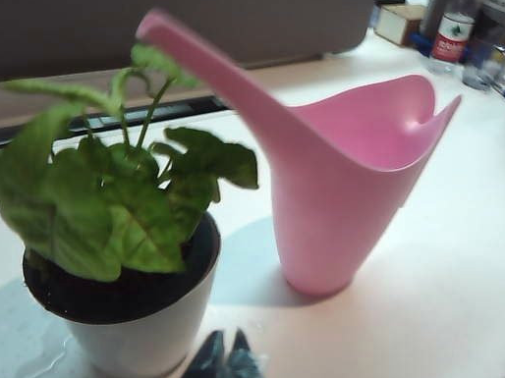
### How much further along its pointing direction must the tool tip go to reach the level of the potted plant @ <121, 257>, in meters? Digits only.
0.116

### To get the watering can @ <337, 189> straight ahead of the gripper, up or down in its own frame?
down

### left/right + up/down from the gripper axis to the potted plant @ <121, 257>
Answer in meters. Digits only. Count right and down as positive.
-0.070, 0.073

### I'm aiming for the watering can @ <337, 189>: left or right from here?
right

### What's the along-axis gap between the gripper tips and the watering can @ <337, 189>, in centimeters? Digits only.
21.4

